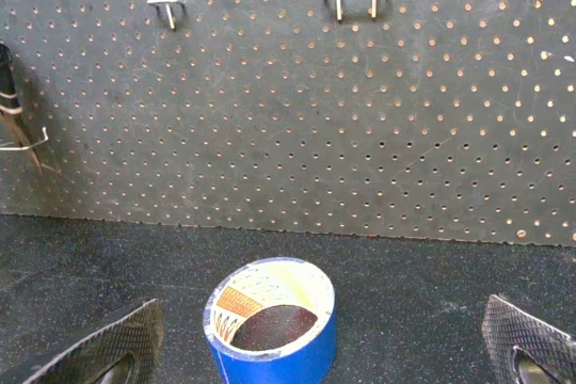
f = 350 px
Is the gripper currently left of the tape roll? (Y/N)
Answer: N.
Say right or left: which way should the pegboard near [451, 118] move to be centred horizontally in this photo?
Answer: Left.
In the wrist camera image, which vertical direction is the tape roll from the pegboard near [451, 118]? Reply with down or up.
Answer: Down.
